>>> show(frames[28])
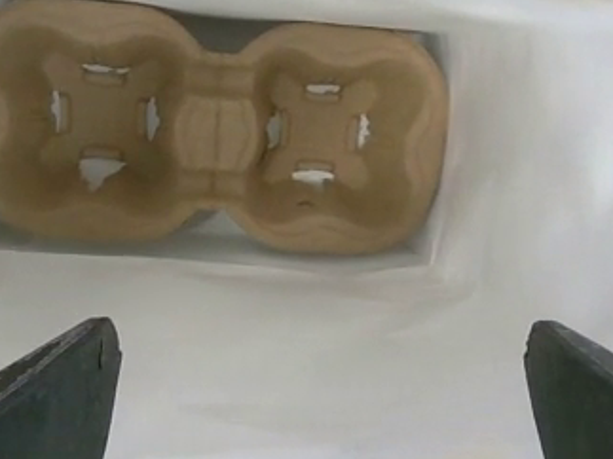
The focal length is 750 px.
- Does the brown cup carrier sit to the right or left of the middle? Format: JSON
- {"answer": "left"}
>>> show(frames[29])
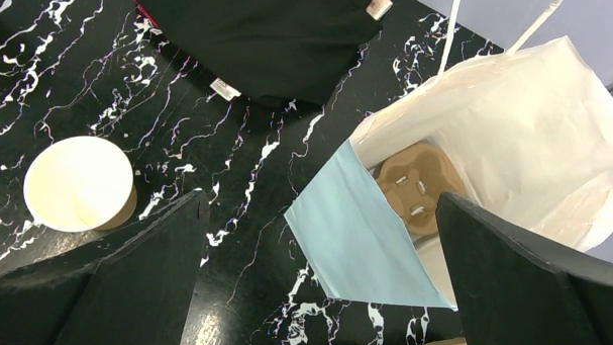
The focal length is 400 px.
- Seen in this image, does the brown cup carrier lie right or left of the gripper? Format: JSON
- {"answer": "right"}
